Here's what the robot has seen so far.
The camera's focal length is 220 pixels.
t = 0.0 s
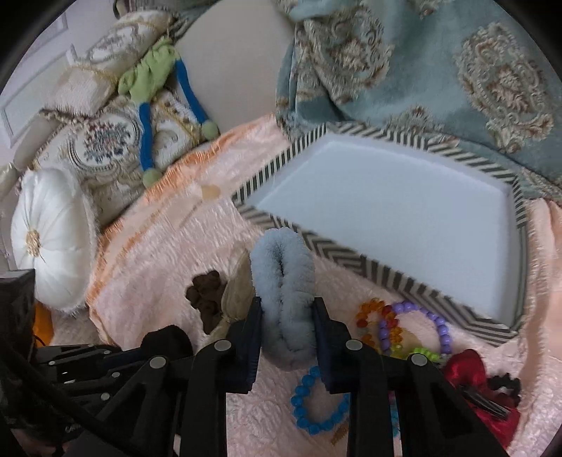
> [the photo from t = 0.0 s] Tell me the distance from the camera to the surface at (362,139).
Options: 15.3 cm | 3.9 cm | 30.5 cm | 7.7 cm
30.5 cm
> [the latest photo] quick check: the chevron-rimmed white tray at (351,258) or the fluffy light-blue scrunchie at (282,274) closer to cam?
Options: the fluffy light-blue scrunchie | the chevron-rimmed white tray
the fluffy light-blue scrunchie
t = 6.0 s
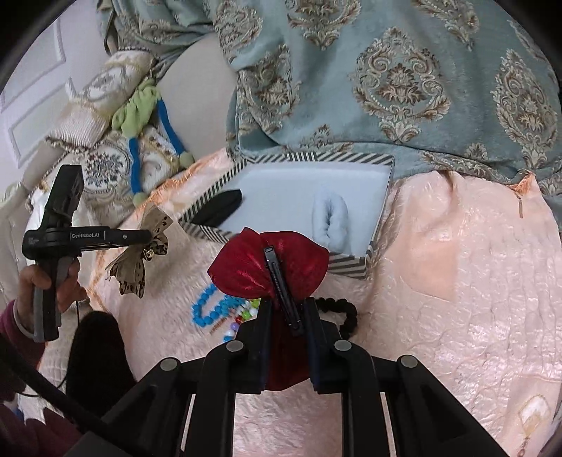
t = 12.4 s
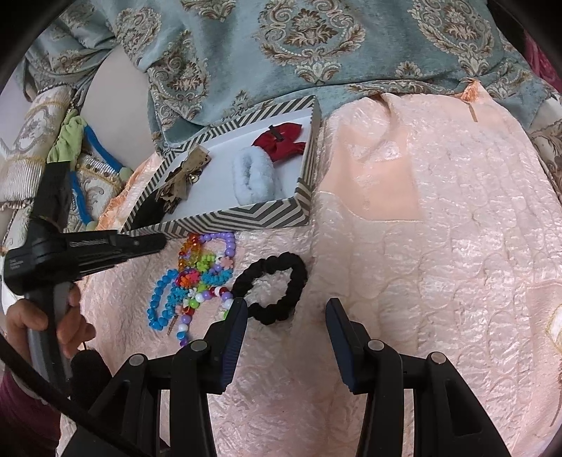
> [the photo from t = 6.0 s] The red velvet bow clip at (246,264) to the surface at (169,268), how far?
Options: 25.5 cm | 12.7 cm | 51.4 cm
25.5 cm
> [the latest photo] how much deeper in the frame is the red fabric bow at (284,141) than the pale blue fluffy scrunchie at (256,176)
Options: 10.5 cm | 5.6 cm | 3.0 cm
5.6 cm
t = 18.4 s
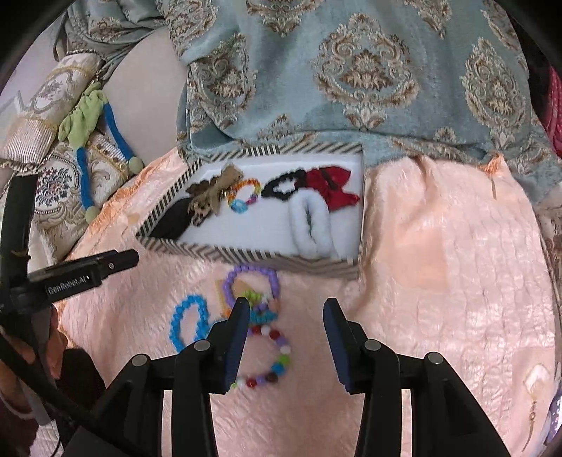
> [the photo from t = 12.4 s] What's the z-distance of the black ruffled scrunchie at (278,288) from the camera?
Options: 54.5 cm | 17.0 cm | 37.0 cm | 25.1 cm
17.0 cm
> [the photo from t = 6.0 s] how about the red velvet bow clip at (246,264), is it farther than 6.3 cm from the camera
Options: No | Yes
Yes
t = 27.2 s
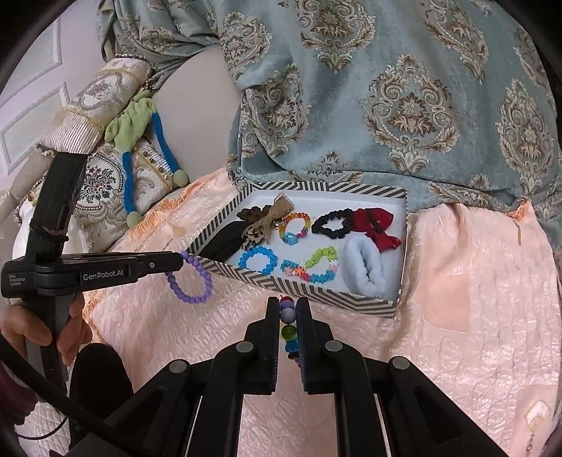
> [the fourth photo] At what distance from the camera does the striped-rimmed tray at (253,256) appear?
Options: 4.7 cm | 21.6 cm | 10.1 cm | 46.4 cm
21.6 cm
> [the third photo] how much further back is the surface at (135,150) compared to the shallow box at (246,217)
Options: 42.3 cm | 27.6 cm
42.3 cm
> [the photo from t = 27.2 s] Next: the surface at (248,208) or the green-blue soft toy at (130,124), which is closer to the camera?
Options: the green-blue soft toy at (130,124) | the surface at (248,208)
the surface at (248,208)
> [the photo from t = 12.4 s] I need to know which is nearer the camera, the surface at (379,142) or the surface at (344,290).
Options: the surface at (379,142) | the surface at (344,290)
the surface at (344,290)
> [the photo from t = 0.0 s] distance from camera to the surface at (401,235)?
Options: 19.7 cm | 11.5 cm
19.7 cm
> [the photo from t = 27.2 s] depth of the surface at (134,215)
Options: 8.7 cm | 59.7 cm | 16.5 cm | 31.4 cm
59.7 cm
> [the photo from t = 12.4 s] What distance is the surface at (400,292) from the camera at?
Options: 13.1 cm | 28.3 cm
13.1 cm
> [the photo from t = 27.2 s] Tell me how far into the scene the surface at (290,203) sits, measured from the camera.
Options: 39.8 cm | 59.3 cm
39.8 cm
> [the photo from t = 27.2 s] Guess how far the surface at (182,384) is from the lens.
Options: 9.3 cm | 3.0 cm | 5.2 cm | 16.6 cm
5.2 cm
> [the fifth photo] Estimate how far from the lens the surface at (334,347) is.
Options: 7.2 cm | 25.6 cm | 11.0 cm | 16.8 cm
7.2 cm
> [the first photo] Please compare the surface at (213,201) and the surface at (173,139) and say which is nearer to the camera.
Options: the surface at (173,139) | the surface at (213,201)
the surface at (213,201)
